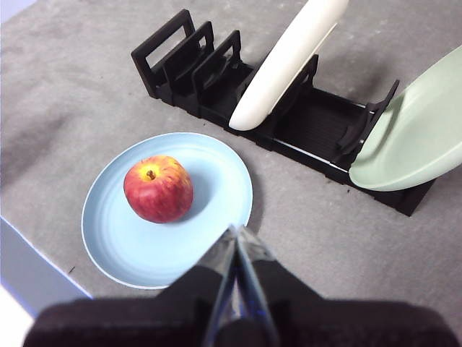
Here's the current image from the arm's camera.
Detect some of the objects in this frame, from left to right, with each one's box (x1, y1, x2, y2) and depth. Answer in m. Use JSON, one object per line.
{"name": "light blue plate", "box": [82, 133, 253, 289], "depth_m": 0.360}
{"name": "red apple", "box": [123, 155, 193, 223], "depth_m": 0.322}
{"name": "black dish rack", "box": [131, 9, 435, 216], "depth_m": 0.431}
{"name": "light green plate", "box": [349, 46, 462, 191], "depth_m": 0.344}

